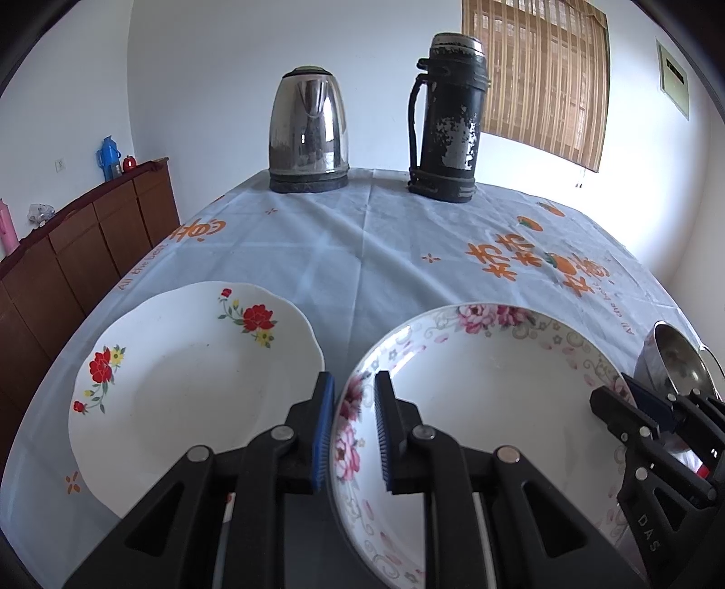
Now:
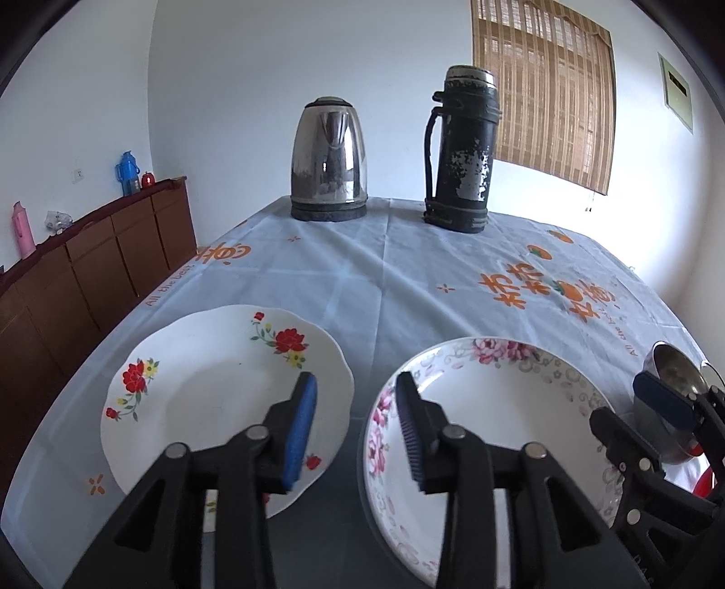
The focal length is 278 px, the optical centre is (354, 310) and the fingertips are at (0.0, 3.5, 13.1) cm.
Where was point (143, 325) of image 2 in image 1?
[116, 311]
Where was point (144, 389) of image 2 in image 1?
[110, 378]
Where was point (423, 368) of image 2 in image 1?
[400, 346]
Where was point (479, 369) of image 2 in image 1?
[466, 341]
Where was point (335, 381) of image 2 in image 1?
[305, 362]
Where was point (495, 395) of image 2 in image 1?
[485, 370]
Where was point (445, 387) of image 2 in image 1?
[428, 364]
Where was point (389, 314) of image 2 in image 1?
[369, 286]
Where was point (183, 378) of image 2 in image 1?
[151, 364]
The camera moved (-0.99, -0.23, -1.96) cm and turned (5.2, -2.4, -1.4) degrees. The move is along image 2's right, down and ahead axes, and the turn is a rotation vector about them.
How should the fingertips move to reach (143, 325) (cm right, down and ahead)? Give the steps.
Match in image 1: (116, 311)
Lens distortion: too large to triangulate
Depth ≈ 23.8 cm
Right of the camera ≈ -22.9 cm
Down from the camera ≈ 1.7 cm
Offset = (right, down, depth) - fingertips = (-22.9, 1.7, 23.8) - (0.0, 3.5, 13.1) = (-22.9, -1.8, 10.7) cm
Would closing now pinch that exact spot? no
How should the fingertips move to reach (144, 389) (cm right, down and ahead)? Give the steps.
Match in image 1: (110, 378)
Lens distortion: too large to triangulate
Depth ≈ 15.6 cm
Right of the camera ≈ -15.6 cm
Down from the camera ≈ 5.9 cm
Offset = (right, down, depth) - fingertips = (-15.6, 5.9, 15.6) - (0.0, 3.5, 13.1) = (-15.6, 2.4, 2.5) cm
Would closing now pinch that exact spot? no
